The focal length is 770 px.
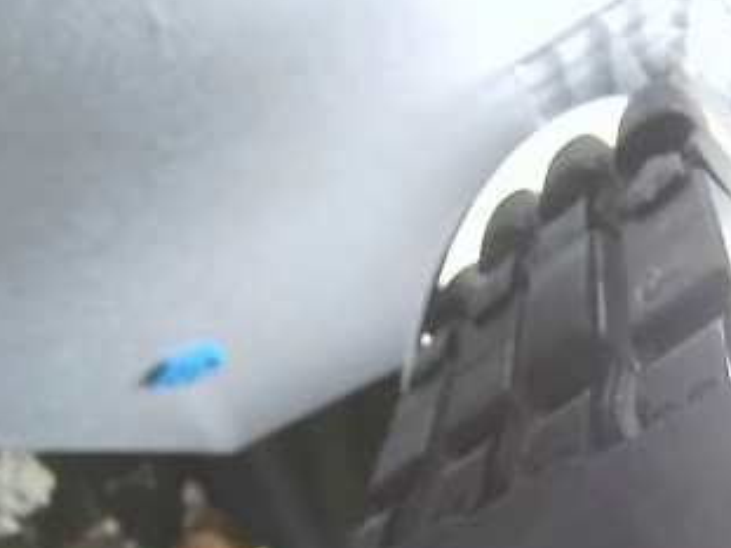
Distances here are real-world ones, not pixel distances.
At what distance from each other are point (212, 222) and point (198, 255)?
30 millimetres

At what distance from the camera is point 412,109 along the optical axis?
363 mm

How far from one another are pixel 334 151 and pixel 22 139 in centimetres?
14.1

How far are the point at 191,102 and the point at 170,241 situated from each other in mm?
100

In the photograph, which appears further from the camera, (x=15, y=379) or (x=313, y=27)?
(x=15, y=379)

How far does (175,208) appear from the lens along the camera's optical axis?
0.340m

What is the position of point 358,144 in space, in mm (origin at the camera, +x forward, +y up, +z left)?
(368, 58, 3)

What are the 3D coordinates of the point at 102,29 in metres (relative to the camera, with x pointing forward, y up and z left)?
(0.233, 0.066, 0.072)

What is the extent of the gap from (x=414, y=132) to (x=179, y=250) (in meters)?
0.125

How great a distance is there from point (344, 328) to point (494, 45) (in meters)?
0.354

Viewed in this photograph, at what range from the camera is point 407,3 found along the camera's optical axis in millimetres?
291

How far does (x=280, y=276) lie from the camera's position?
1.546ft

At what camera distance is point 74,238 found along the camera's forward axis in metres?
0.326

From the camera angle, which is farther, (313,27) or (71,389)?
(71,389)

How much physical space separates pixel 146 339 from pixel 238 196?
0.487 ft

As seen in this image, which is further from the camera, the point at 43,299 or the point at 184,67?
the point at 43,299

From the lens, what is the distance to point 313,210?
40.9 cm

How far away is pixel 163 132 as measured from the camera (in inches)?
11.40

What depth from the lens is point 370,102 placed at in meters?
0.340

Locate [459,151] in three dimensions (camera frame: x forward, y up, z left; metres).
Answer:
(0.432, 0.065, -0.051)

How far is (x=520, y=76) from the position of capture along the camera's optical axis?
0.386 meters
